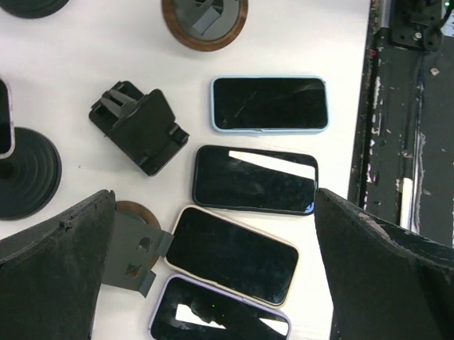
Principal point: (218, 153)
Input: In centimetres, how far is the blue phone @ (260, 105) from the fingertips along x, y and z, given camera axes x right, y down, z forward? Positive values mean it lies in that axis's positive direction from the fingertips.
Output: (5.6, -8.0, 28.3)
